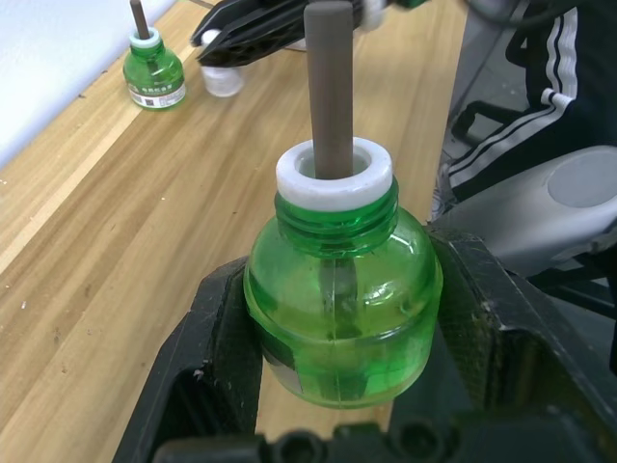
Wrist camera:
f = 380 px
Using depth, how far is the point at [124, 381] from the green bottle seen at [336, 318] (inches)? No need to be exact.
The segment joining the point at [124, 381] and the green bottle seen at [336, 318] has a length of 6 inches.
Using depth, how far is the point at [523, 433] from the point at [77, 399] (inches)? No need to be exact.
The segment joining the point at [523, 433] and the point at [77, 399] has a length of 7 inches.
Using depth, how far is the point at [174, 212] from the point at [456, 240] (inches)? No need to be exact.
The segment joining the point at [174, 212] and the point at [456, 240] has a length of 7 inches.
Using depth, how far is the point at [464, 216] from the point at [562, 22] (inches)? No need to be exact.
The segment joining the point at [464, 216] and the point at [562, 22] has a length of 22 inches.
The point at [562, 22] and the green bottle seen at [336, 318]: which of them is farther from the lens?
For the point at [562, 22] versus the green bottle seen at [336, 318], the deeper object is the point at [562, 22].
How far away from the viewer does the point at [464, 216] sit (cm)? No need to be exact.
Measured from the camera, the point at [464, 216] is 38 centimeters away.
